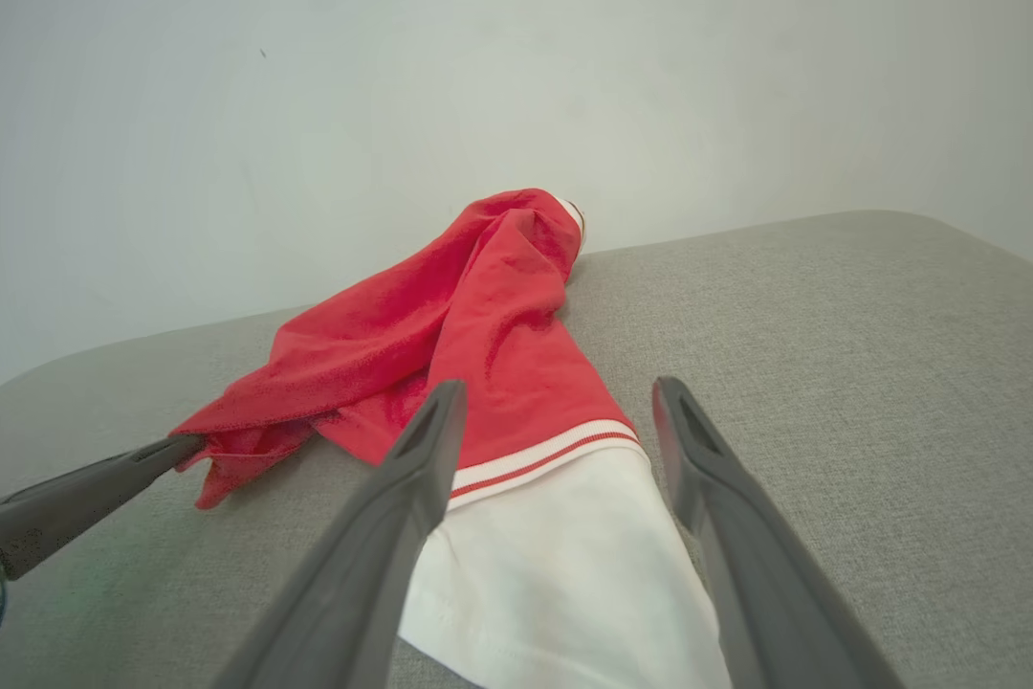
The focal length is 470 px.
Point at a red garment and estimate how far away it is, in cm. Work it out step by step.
Position in the image: (446, 319)
Edge pixels: (208, 439), (559, 322)
Apparent span = √((559 − 208)² + (439 − 322)²) = 370 px
Physical span ≈ 20.2 cm
Distance from the camera = focal length × physical span ÷ apparent span = 470 × 20.2 ÷ 370 = 25.7 cm
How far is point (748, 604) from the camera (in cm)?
6.5
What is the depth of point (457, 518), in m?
0.199
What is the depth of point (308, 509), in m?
0.238
